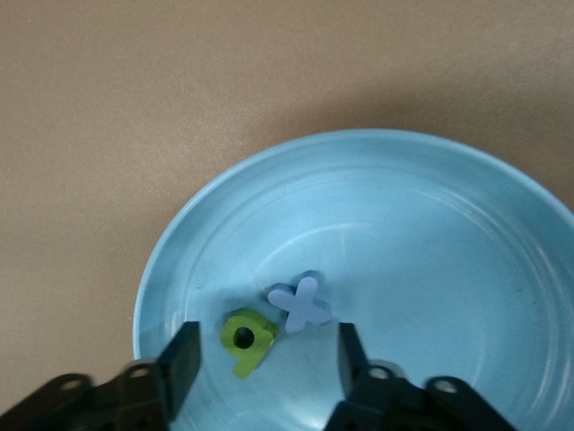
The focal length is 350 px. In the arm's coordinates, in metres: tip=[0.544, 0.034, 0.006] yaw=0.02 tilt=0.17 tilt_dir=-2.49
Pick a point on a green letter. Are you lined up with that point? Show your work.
Green letter: pixel (247, 338)
Going straight down, the gripper lands at: (268, 350)
Gap right in the picture ≈ -0.012 m
Gap up in the picture ≈ 0.003 m
Picture right, in the arm's axes = (cos(yaw), sin(yaw)) = (cos(0.02), sin(0.02)) = (1.000, 0.020)
Picture up, in the arm's axes = (-sin(yaw), cos(yaw)) = (-0.020, 1.000)
Move = gap right × picture right + gap up × picture up = -0.012 × (1.000, 0.020) + 0.003 × (-0.020, 1.000) = (-0.012, 0.003) m
New position = tip + move = (0.544, 0.034) + (-0.012, 0.003) = (0.532, 0.037) m
Distance to move = √((-0.012)² + 0.003²) = 0.012 m
Lined up (within 0.02 m)? 0.012 < 0.02, so yes
